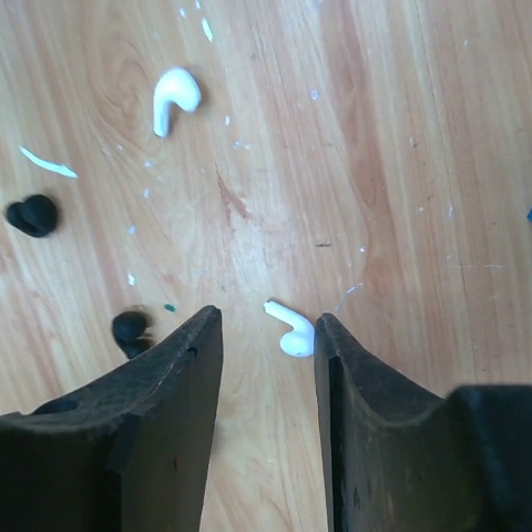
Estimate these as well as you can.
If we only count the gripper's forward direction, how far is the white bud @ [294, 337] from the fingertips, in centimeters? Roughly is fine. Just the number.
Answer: 3
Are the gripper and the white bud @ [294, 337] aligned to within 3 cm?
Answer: no
